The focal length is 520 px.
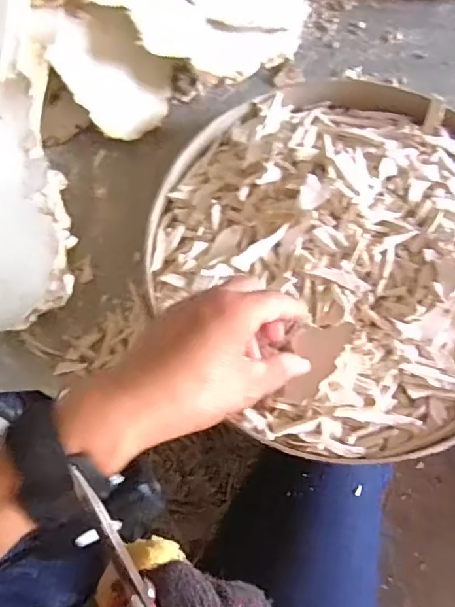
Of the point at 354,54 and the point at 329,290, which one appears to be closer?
the point at 329,290

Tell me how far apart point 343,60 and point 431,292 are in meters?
0.250

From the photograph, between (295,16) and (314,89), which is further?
(295,16)

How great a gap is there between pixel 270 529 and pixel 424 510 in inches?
22.09

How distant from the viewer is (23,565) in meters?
0.403

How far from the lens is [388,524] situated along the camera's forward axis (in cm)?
84.0

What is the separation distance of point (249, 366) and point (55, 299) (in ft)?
0.572

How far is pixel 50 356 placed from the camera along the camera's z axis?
40.7cm

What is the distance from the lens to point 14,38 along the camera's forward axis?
417 mm

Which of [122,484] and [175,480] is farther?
[175,480]

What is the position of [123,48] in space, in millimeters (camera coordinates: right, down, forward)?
(-88, -216, 466)

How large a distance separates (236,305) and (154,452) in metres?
0.468

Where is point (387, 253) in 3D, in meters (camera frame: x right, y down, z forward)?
(0.119, -0.037, 0.381)

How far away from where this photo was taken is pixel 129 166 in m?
0.465

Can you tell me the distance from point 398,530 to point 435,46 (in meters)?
0.723

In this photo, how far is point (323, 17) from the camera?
0.510 m

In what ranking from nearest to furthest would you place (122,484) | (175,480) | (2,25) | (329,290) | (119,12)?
(122,484)
(329,290)
(2,25)
(119,12)
(175,480)

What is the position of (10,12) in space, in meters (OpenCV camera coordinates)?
(-0.163, -0.219, 0.422)

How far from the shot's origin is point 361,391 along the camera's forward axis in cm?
35.7

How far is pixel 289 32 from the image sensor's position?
49.4 centimetres

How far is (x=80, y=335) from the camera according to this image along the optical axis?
410 millimetres

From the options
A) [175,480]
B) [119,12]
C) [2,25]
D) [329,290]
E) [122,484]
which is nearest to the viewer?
[122,484]

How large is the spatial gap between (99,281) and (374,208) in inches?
8.84
